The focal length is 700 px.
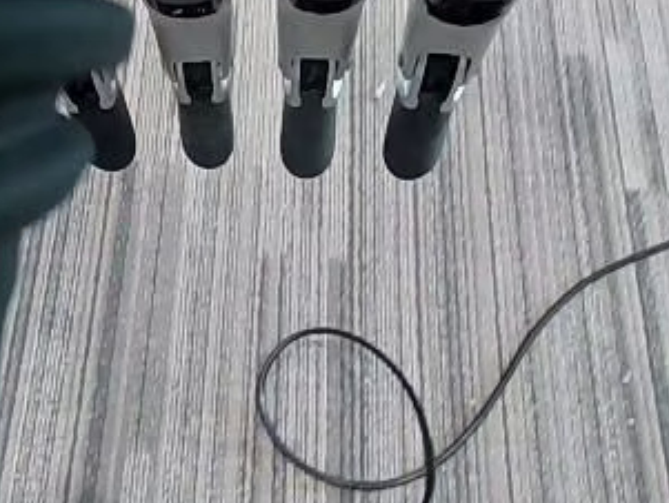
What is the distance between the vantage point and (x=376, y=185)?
1.902ft

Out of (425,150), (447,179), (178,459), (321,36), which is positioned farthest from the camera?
(447,179)

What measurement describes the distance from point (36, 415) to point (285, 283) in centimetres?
20.3

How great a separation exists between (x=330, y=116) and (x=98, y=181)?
405 millimetres

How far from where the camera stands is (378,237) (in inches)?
22.02

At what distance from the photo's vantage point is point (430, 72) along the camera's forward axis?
0.508ft

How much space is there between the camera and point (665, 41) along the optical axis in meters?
0.690

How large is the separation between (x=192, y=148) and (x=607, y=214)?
497 millimetres

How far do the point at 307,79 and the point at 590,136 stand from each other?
20.50 inches

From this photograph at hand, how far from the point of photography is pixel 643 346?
552mm

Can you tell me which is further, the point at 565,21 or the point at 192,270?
the point at 565,21

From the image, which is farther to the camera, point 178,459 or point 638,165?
point 638,165

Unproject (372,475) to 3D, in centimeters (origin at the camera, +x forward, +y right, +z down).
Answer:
(47.9, 2.6, 15.5)

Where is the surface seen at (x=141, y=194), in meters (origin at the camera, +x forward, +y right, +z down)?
(0.539, -0.151, -0.044)

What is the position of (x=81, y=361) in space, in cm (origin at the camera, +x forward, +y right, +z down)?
(47.6, -18.0, 7.7)

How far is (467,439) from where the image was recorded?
1.643 feet

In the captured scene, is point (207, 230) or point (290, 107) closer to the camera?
point (290, 107)

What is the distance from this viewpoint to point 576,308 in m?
0.559

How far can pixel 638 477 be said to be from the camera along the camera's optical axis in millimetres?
507

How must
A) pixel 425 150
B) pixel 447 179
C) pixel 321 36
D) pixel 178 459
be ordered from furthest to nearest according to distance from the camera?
1. pixel 447 179
2. pixel 178 459
3. pixel 425 150
4. pixel 321 36

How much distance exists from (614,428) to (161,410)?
0.324m

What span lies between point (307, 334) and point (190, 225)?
12.4cm

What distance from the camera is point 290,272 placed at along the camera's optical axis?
53.3 centimetres
